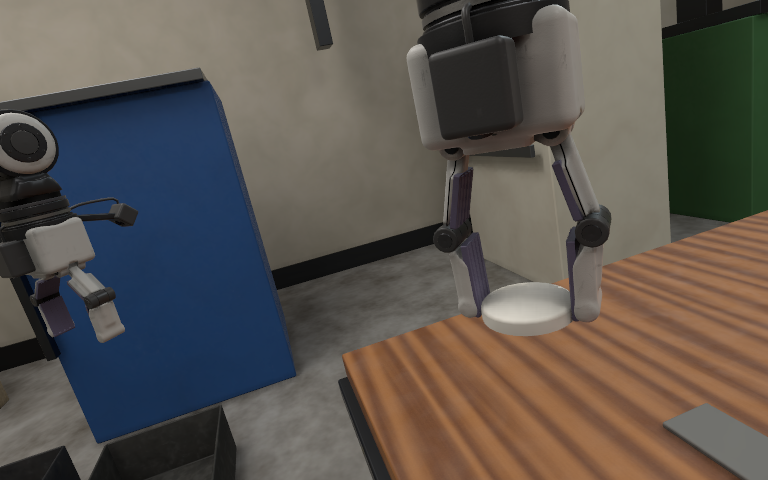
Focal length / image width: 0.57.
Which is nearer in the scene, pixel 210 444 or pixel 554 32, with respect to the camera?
pixel 554 32

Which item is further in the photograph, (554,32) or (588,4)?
(588,4)

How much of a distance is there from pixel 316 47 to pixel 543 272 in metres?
2.268

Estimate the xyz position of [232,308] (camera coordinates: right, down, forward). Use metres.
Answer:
(-0.762, 0.344, 2.244)

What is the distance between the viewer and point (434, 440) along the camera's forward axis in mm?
597

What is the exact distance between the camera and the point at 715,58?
299.3 centimetres

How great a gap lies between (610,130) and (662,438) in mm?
2346

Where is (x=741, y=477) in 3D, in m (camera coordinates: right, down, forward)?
(0.360, 0.239, 0.449)

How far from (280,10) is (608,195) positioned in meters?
2.764

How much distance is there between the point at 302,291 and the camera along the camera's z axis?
372.3cm

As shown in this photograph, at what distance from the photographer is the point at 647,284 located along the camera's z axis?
2.918 ft

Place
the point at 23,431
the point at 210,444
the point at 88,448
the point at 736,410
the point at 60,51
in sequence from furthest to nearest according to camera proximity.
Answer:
the point at 60,51 → the point at 23,431 → the point at 88,448 → the point at 210,444 → the point at 736,410

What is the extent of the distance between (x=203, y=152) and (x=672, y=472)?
2066 mm

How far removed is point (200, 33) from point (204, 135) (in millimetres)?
1788

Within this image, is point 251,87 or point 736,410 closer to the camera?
point 736,410

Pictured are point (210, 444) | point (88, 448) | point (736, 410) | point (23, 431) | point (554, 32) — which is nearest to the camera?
point (554, 32)

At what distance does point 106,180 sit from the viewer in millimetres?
1979

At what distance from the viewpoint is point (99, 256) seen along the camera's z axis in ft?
6.658

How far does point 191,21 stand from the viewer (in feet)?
10.947

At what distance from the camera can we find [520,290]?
0.839 ft

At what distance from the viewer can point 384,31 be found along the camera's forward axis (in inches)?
147.49

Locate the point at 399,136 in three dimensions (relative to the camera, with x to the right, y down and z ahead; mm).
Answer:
(137, -918, 3958)

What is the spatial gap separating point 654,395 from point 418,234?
3.588 metres
